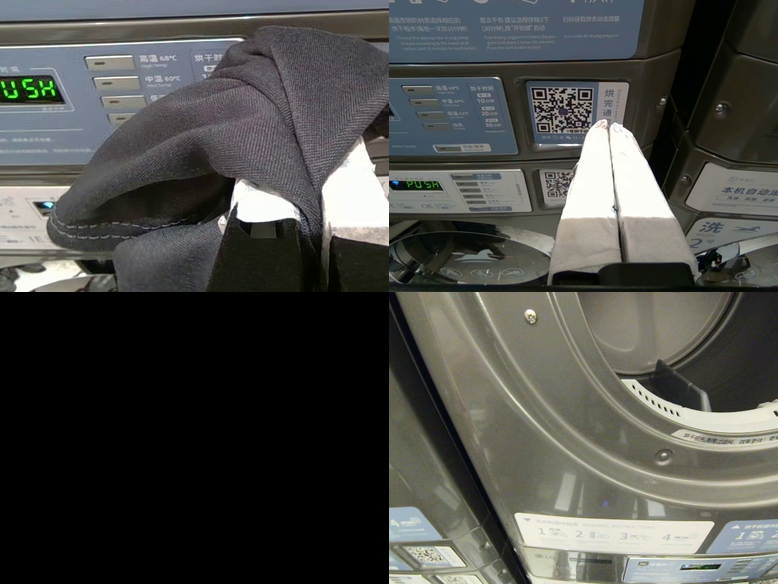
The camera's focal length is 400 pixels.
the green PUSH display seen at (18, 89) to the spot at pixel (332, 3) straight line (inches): 8
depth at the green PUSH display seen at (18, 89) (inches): 10
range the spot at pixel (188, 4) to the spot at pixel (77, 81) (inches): 3
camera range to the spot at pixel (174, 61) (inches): 9
